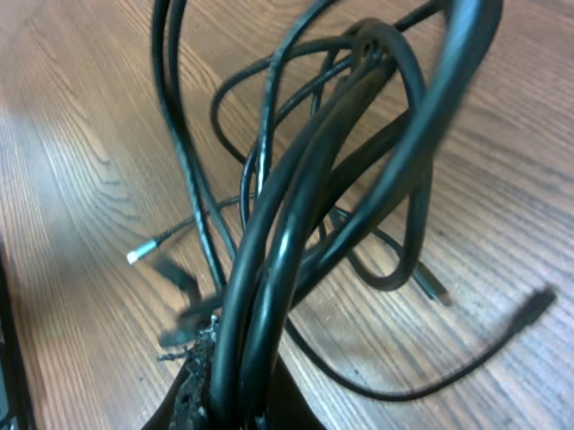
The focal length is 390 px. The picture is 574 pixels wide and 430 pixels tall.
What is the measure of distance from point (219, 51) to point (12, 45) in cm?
52.0

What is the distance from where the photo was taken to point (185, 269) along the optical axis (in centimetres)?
35.2

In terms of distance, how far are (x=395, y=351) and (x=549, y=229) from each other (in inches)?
4.82

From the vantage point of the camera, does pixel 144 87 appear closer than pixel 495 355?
No

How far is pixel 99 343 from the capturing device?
36.3cm

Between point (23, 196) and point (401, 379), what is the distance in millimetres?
515

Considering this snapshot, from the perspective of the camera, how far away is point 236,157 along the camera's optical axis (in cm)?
36.9

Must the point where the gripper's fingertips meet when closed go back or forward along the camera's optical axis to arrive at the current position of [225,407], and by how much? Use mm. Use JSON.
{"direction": "back", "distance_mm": 32}

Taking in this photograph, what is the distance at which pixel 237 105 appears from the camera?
0.392 meters

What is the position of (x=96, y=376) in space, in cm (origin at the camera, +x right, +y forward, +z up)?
(-18.2, 35.2, -15.5)

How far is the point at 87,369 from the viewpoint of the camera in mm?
359

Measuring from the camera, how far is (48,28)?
63.5cm

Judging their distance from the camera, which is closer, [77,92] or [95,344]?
[95,344]

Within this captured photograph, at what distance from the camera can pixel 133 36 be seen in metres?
0.515

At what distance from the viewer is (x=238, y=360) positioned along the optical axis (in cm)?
7.0

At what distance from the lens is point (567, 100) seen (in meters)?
0.277

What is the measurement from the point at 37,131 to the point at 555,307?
2.063 ft

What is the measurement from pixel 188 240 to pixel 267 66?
19.3 cm

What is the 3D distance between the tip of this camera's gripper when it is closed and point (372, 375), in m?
0.198

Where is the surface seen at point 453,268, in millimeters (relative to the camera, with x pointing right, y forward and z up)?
(110, 270, -35)

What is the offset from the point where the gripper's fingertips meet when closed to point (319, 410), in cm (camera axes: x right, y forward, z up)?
(3.2, 17.7, -10.1)

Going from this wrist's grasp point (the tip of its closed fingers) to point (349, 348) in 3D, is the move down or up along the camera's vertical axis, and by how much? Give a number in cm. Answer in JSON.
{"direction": "down", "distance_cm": 5.9}

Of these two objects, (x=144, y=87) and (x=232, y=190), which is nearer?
(x=232, y=190)

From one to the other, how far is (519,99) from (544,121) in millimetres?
23

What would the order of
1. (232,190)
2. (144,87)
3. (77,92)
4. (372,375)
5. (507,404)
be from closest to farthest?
(507,404) → (372,375) → (232,190) → (144,87) → (77,92)

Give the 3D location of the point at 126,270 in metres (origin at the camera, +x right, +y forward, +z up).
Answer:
(-0.164, 0.379, -0.056)

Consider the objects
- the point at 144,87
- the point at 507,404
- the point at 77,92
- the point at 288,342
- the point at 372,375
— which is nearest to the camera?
the point at 507,404
